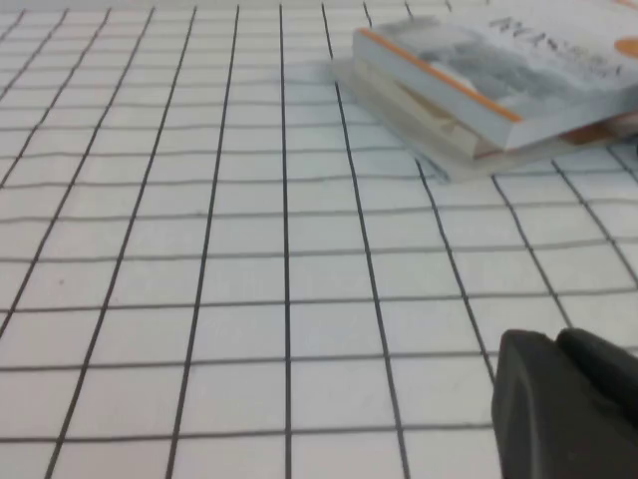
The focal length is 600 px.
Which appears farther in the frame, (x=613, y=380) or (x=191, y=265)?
(x=191, y=265)

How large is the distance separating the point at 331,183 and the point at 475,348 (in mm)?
168

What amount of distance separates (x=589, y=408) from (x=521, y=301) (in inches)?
9.68

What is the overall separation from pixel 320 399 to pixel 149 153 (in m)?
0.255

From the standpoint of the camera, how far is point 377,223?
1.245 feet

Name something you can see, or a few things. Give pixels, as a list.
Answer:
- stacked books [498,81]

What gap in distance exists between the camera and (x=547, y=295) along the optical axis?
32.3cm

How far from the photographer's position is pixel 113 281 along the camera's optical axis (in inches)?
13.08

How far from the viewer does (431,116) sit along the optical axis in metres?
0.437

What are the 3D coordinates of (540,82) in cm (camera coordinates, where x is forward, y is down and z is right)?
(41.8, -11.3, 15.6)

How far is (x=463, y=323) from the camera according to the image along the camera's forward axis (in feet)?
1.006

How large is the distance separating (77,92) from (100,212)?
0.638 feet

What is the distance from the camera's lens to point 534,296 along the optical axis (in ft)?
1.057

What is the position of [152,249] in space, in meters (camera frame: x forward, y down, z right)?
(0.354, 0.001, -0.094)

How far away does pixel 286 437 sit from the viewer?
256 mm

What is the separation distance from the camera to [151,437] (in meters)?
0.255

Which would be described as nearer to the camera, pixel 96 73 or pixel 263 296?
pixel 263 296

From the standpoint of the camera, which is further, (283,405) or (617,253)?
(617,253)
